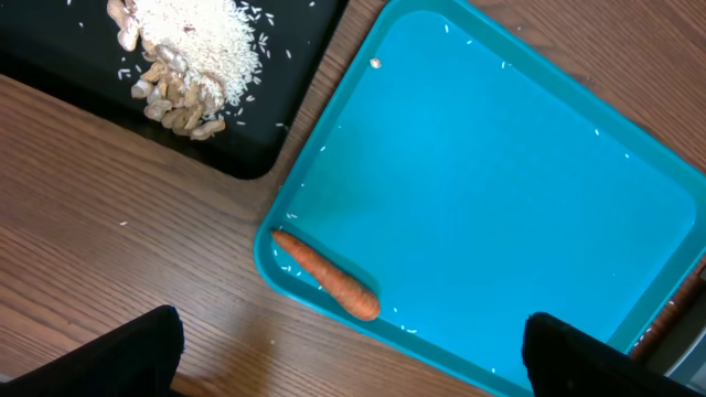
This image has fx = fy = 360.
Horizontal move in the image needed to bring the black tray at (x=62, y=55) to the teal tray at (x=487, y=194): right.
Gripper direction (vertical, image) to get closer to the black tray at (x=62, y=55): up.
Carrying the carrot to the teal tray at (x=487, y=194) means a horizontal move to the right in the frame.
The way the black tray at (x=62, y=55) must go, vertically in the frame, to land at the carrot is down.
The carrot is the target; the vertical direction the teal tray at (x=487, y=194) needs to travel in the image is down.
